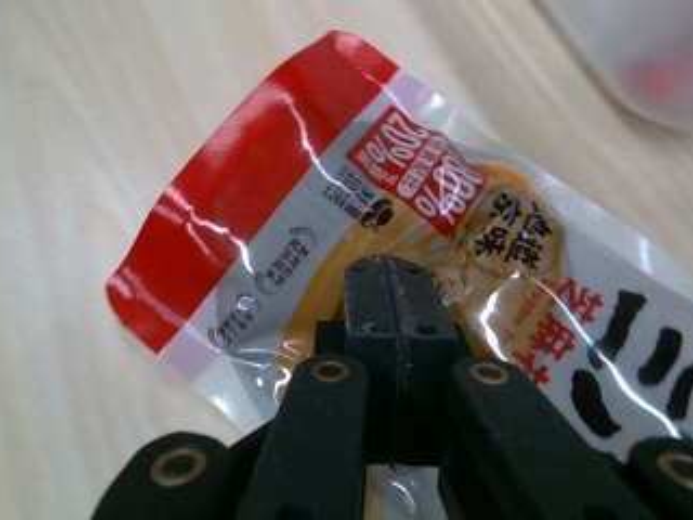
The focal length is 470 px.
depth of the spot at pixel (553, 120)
12.7 cm, roughly.
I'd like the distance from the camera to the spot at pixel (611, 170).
That's 12.3 cm.
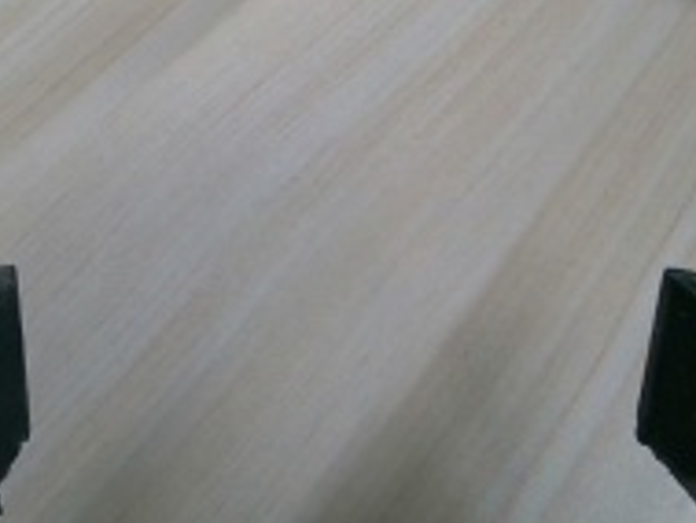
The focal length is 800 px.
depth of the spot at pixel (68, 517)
11.7 cm, roughly.
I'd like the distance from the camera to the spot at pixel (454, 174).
That's 15.4 cm.
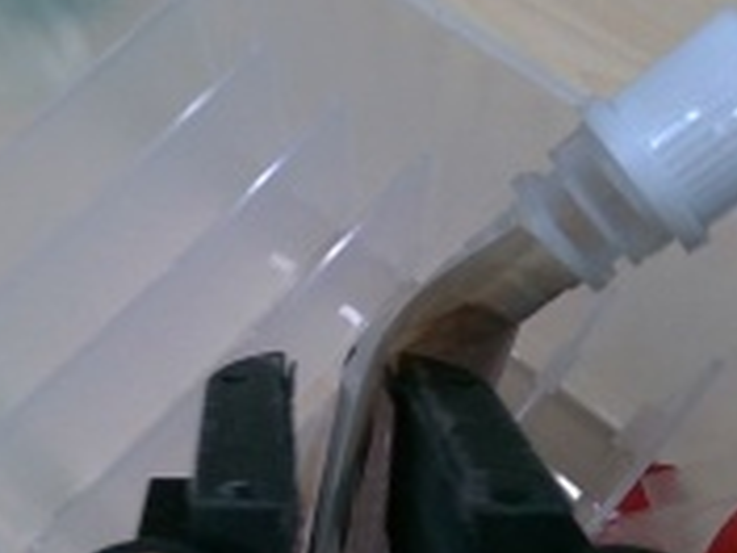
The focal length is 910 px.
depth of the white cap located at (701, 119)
10.3 cm, roughly.
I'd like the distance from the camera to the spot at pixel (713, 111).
That's 10.3 cm.
